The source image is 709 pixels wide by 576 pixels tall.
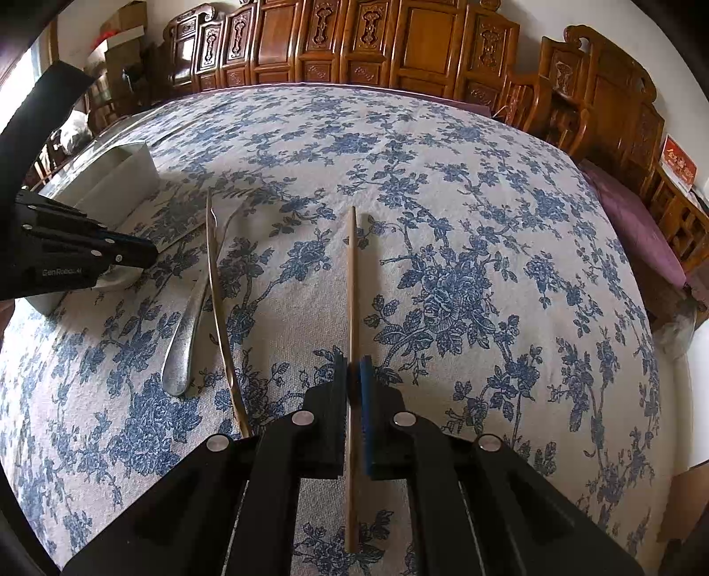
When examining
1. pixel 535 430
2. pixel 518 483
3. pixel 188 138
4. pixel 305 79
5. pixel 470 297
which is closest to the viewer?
pixel 518 483

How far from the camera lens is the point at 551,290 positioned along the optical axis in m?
0.164

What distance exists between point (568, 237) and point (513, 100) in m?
0.712

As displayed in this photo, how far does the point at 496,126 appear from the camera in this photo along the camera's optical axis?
0.373 m

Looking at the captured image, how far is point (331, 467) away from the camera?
0.218 feet

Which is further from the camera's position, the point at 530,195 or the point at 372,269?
the point at 530,195

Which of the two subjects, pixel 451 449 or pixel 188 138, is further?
pixel 188 138

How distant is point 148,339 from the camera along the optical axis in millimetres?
133

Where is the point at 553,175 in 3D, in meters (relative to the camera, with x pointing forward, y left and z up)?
(0.282, -0.287, 0.177)

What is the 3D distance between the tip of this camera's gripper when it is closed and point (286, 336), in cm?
4.1

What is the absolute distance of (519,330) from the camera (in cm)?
14.5

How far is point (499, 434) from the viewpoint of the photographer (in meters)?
0.111

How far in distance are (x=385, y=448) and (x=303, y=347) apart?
0.251 feet

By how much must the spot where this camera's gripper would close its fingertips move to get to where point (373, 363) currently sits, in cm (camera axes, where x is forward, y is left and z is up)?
(0.4, -0.9, 0.4)

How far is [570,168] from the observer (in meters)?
0.319

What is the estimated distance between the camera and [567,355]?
134 millimetres

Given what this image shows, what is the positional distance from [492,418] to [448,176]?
0.218 meters

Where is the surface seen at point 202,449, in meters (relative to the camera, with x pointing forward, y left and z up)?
(0.061, 0.043, -0.043)

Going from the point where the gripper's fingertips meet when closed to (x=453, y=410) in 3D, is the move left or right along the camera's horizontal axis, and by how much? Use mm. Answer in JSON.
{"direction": "right", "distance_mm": 48}

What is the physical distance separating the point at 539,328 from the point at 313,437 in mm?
151

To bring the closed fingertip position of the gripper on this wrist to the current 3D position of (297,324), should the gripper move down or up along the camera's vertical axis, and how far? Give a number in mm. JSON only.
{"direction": "up", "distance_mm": 23}

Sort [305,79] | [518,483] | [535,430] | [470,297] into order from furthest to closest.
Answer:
[305,79], [470,297], [535,430], [518,483]

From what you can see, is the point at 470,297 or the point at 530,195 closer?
the point at 470,297

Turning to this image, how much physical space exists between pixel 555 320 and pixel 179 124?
622 mm

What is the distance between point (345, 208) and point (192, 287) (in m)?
0.124

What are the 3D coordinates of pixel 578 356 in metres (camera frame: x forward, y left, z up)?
(0.134, -0.152, -0.039)

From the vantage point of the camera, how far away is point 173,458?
0.098 metres
